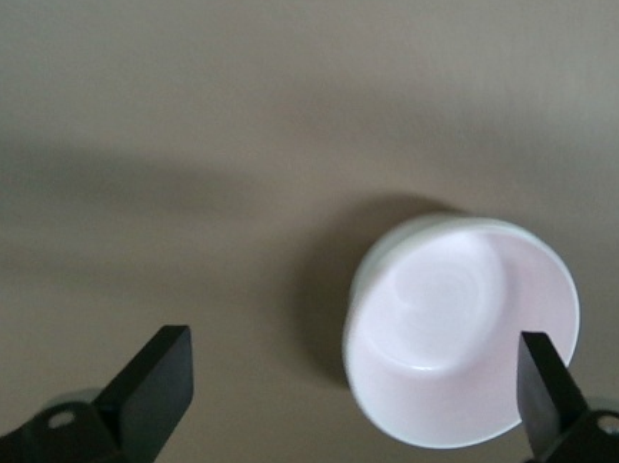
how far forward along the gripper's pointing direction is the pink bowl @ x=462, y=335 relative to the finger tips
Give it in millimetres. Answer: The forward offset of the pink bowl @ x=462, y=335 from the gripper's fingertips along the gripper's pointing direction is 123 millimetres.
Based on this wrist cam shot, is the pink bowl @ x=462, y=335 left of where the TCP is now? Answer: No
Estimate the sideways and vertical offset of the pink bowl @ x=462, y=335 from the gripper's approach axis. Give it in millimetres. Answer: The in-plane displacement from the gripper axis to the pink bowl @ x=462, y=335 amounts to 48 millimetres to the right and 44 millimetres down.
